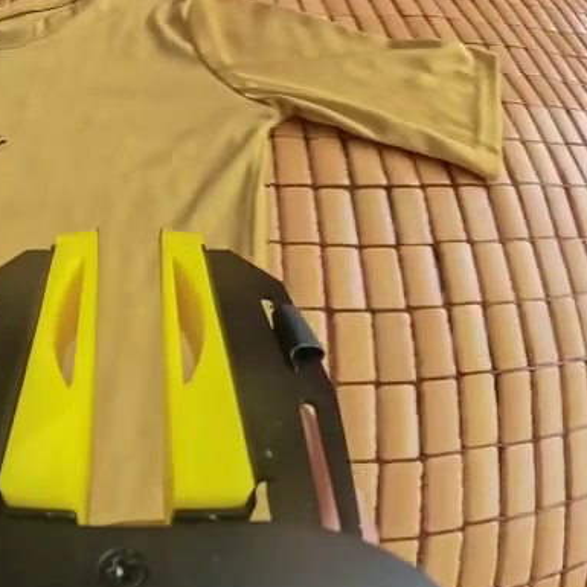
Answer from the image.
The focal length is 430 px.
### Camera distance of the surface at (101, 208) (centimeters)? Tell me briefly.
Around 23.3 cm.

### The surface at (296, 410) to the surface at (156, 476), how far (centimeters)? Tell me briefly.
About 13.8 cm apart.

### I'd like to know the distance between the surface at (337, 365) and the surface at (235, 5). (Unit: centimeters) Tell me briefly.
Best guess: 30.3 cm.

### How far away from the viewer does the surface at (337, 365) sit (centimeters)? Tell me briefly.
21.8 cm or so.

### Tell me how far into the scene the surface at (296, 410) sits, measured from the camera. (Unit: centimeters) Answer in a sentence.
I'd estimate 7.8 cm.

### I need the actual distance from the surface at (139, 131) to the surface at (101, 208), not the on-screen one. (Unit: centimeters) Tell me briefly.
roughly 6.4 cm

